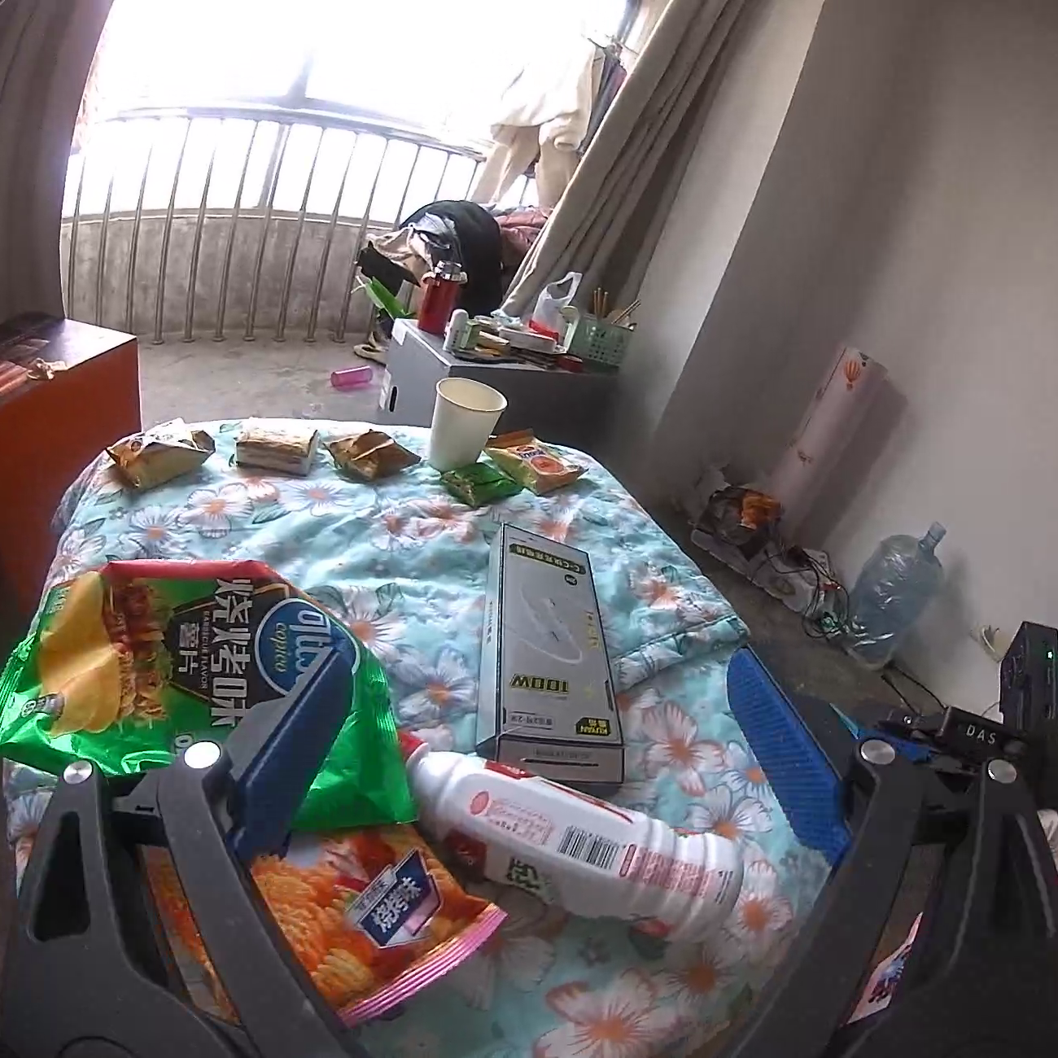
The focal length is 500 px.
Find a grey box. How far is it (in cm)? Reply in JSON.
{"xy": [548, 651], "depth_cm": 32.4}
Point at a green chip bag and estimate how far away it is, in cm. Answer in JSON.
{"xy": [173, 651], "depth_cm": 20.2}
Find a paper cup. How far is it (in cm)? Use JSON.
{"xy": [462, 423], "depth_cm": 47.6}
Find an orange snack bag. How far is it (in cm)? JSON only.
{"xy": [377, 912], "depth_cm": 15.4}
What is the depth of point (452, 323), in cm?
111.2
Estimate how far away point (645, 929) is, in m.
0.182
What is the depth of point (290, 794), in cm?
7.5
